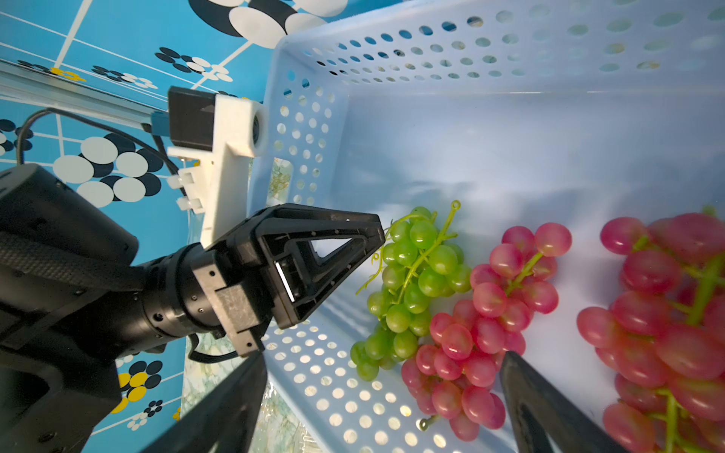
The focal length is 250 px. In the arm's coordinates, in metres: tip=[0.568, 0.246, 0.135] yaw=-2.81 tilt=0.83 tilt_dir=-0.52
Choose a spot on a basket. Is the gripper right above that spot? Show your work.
Basket: at (540, 110)
Where the gripper would land: (447, 324)
Error right in the picture ~ 0.053 m
Error up in the picture ~ 0.126 m
Picture right, in the arm's axes = (cos(yaw), sin(yaw)) = (cos(-2.81), sin(-2.81)) = (-0.946, -0.326)
Picture up, in the arm's axes = (-sin(yaw), cos(yaw)) = (0.326, -0.946)
Move = error right * picture right + error up * picture up = 0.053 * (-0.946, -0.326) + 0.126 * (0.326, -0.946) = (-0.009, -0.136) m
Goal = tip + move = (0.568, 0.246) + (-0.009, -0.136) = (0.559, 0.110) m
Distance to move = sqrt((-0.009)**2 + (-0.136)**2) = 0.136 m
Lined up (within 0.02 m)? 0.136 >= 0.02, so no
